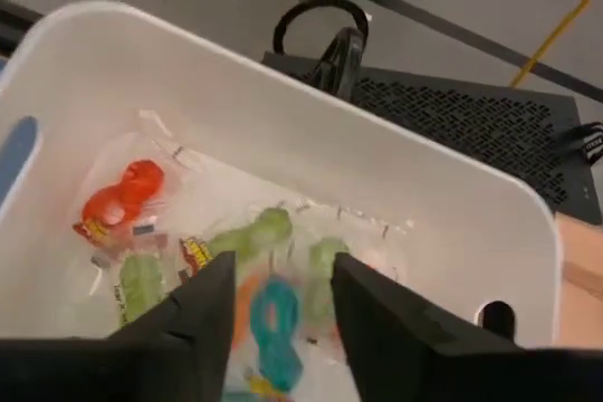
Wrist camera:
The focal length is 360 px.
Operator: The gripper must shift which way to line up with the white bin at pixel (105, 63), left or right?
Robot: left
Operator: gripper pushed 90mm where it points... still short of the white bin at pixel (105, 63)?
Robot: no
Operator: Camera frame question: should the TCP go up or down to point at the white bin at pixel (105, 63)?
Robot: up
